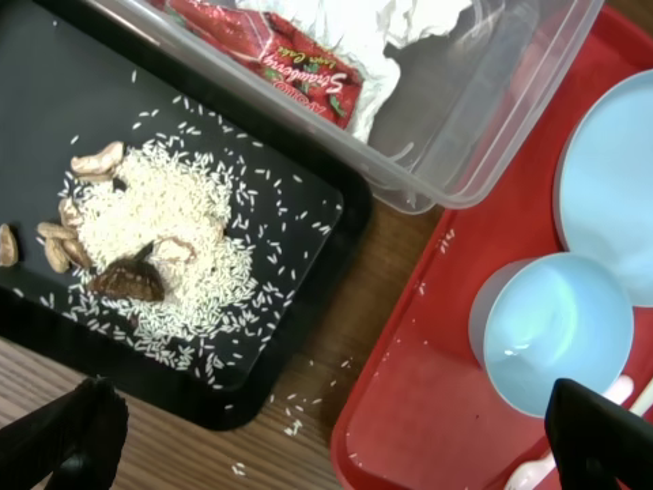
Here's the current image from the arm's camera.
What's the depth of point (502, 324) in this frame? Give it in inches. 13.5
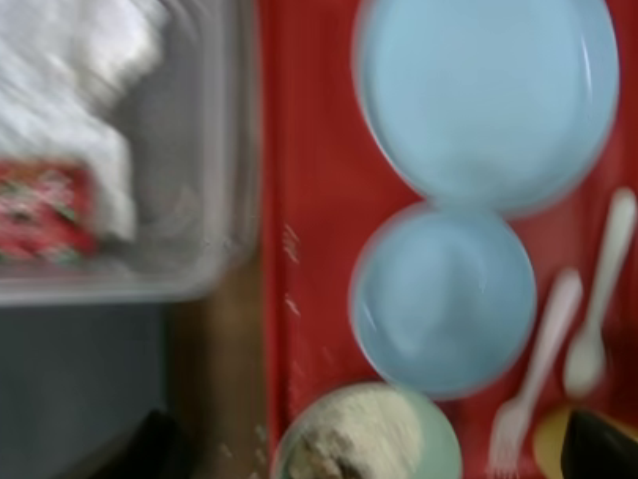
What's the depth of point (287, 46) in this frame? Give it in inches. 12.9
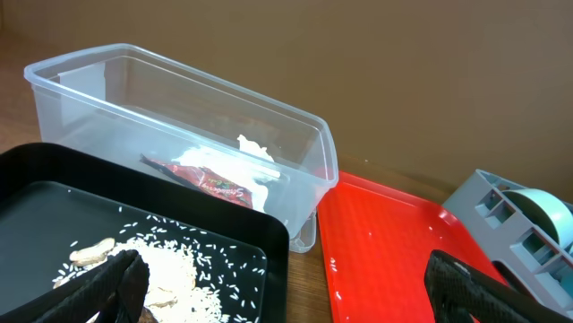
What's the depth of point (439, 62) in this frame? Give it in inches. 21.7
